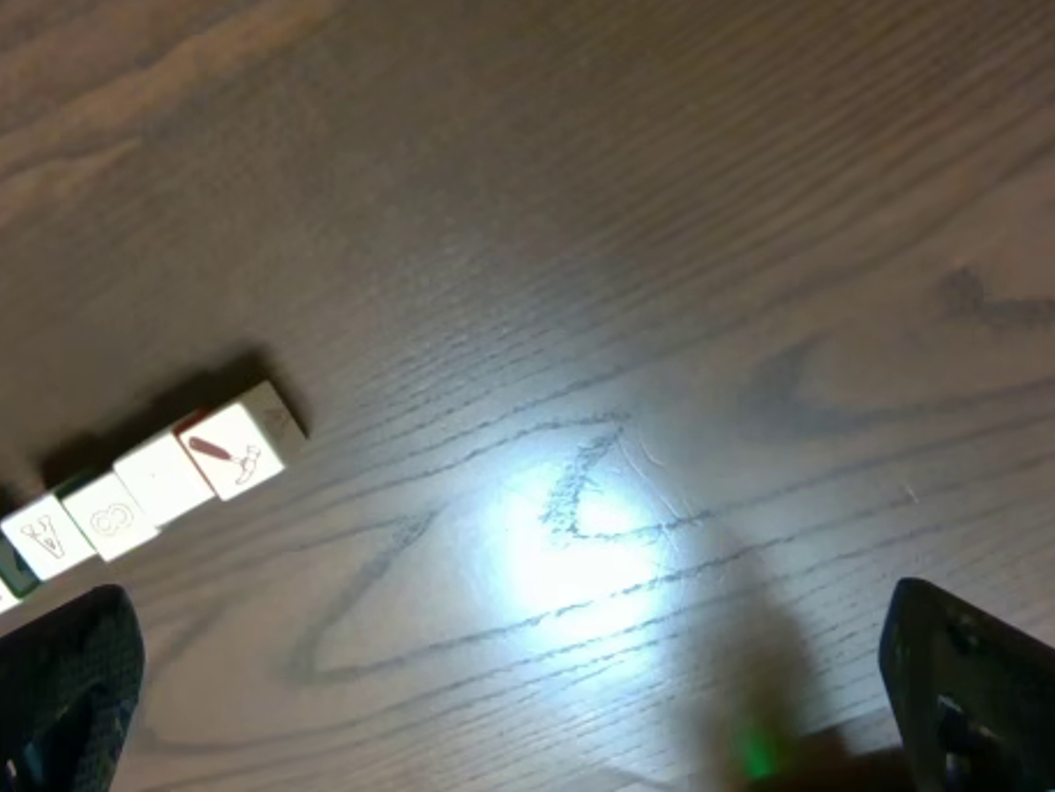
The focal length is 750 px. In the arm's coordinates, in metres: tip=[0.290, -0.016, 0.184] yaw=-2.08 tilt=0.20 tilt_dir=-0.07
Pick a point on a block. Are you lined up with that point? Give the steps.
Block: at (243, 442)
Going straight down, the gripper lands at: (544, 340)
Offset right in the picture ≈ -0.109 m
Offset up in the picture ≈ -0.034 m
Picture right, in the arm's axes = (cos(yaw), sin(yaw)) = (cos(-2.08), sin(-2.08)) = (-0.487, -0.873)
Picture up, in the arm's axes = (-sin(yaw), cos(yaw)) = (0.873, -0.487)
Move = offset right × picture right + offset up × picture up = -0.109 × (-0.487, -0.873) + (-0.034) × (0.873, -0.487) = (0.023, 0.112) m
Goal = tip + move = (0.290, -0.016) + (0.023, 0.112) = (0.313, 0.096) m
Distance to move = √(0.023² + 0.112²) = 0.114 m
Lined up (within 0.02 m)? 0.114 ≥ 0.02, so no
